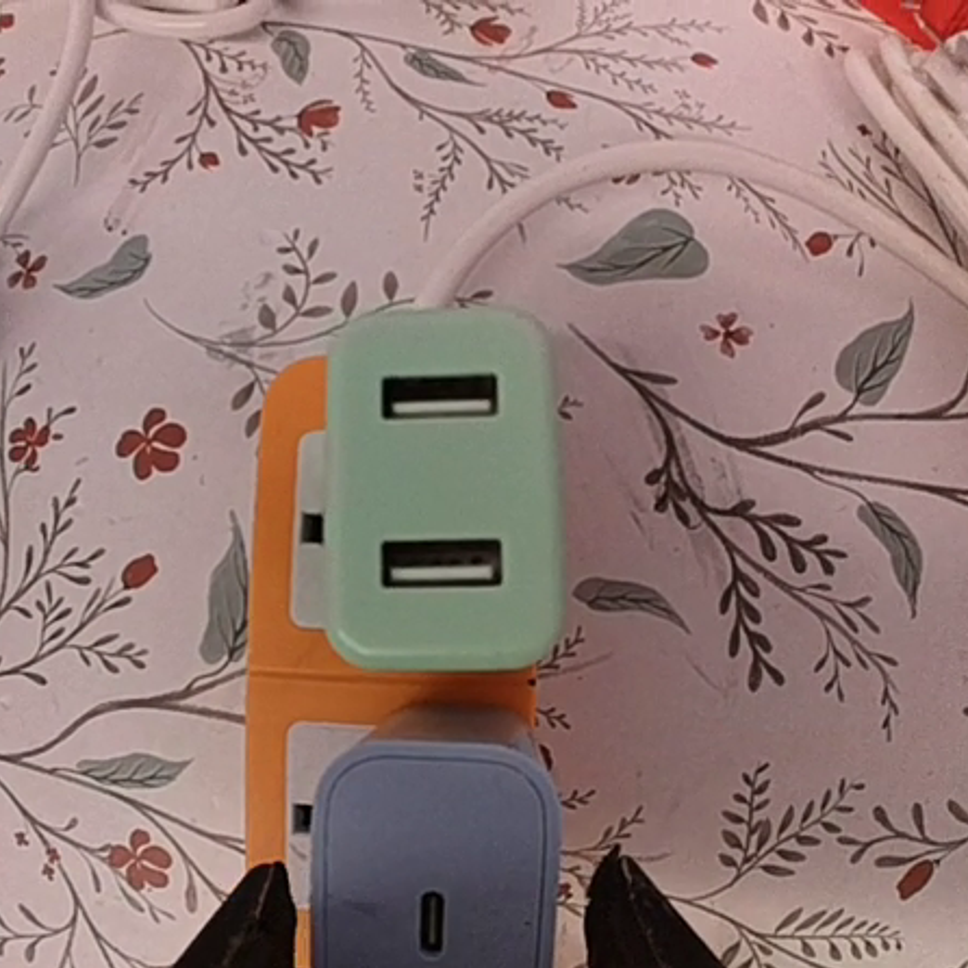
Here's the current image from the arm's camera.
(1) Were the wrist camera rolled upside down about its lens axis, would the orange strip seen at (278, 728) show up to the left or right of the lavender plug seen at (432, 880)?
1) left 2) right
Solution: 2
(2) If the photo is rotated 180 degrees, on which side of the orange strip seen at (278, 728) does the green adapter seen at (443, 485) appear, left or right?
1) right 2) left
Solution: 2
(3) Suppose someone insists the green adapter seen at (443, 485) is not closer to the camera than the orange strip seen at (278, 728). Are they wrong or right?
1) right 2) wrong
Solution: 2
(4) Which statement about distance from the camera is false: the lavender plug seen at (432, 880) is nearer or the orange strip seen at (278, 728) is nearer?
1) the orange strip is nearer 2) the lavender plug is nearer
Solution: 1
